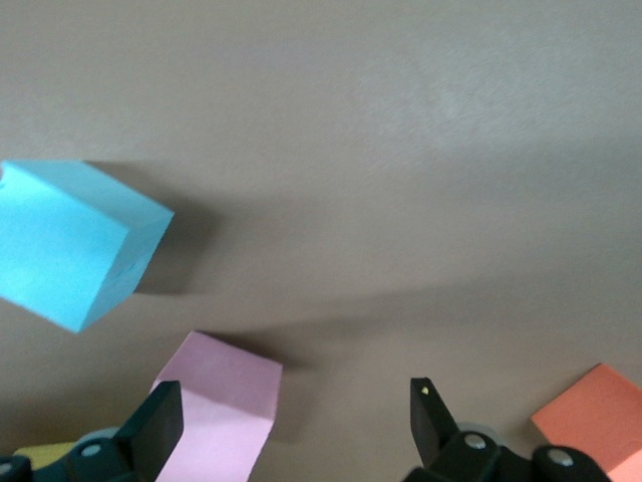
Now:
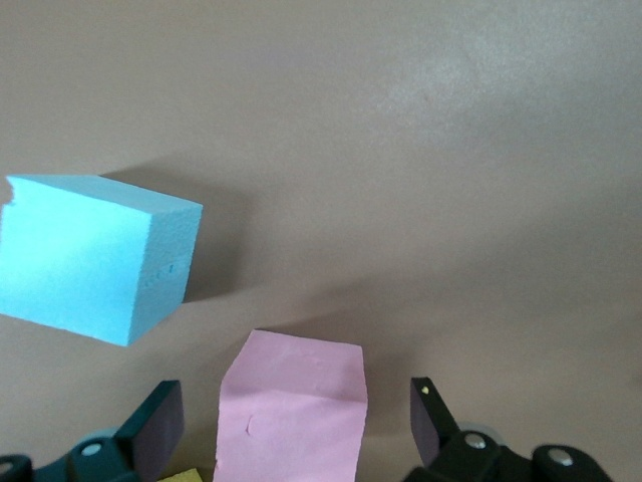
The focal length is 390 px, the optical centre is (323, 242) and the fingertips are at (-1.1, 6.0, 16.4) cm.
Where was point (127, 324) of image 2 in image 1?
[84, 314]
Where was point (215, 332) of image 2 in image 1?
[156, 325]
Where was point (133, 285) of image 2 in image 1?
[98, 283]
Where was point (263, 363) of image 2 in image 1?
[194, 366]
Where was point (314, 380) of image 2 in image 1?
[234, 391]
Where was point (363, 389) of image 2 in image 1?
[273, 406]
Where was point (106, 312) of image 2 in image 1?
[67, 299]
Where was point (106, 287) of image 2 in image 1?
[72, 278]
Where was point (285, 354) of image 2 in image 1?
[215, 362]
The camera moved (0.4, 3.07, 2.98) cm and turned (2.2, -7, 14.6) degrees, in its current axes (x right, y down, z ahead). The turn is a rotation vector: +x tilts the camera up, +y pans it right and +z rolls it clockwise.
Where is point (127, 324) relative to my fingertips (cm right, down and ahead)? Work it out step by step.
In image 1: (84, 314)
Lens distortion: small
With the camera's turn undone = (84, 314) rotated by (-2.2, 7, -14.6) degrees = (168, 374)
Shift in y = 374 - 324 = 50 px
Pixels from centre = 374 - 242 = 132 px
Depth = (focal length * move down - pixels from centre * move ahead) / shift = (390 * 3.07 - 132 * 2.98) / 50 = (1197.3 - 393.36) / 50 = 803.94 / 50 = 16.1 cm
Right of the camera = (x - centre x) * depth / focal length = (127 - 323) * 16.1 / 390 = -8.1 cm
Down from the camera = (y - centre y) * depth / focal length = (324 - 242) * 16.1 / 390 = 3.4 cm
From the fingertips = (right, down, depth) - fingertips = (-8.1, 3.4, 16.1) - (-1.1, 6.0, 16.4) = (-7.0, -2.6, -0.3) cm
If I closed now, would that point be between the fingertips? no
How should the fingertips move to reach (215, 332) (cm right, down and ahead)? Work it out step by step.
In image 1: (156, 325)
Lens distortion: small
With the camera's turn undone = (156, 325) rotated by (-2.2, 7, -14.6) degrees = (235, 370)
Shift in y = 370 - 332 = 38 px
Pixels from centre = 370 - 242 = 128 px
Depth = (focal length * move down - pixels from centre * move ahead) / shift = (390 * 3.07 - 128 * 2.98) / 38 = (1197.3 - 381.44) / 38 = 815.86 / 38 = 21.5 cm
Right of the camera = (x - centre x) * depth / focal length = (215 - 323) * 21.5 / 390 = -6.0 cm
Down from the camera = (y - centre y) * depth / focal length = (332 - 242) * 21.5 / 390 = 5.0 cm
From the fingertips = (right, down, depth) - fingertips = (-6.0, 5.0, 21.5) - (-1.1, 6.0, 16.4) = (-4.9, -1.0, 5.1) cm
If I closed now, would that point be between the fingertips? no
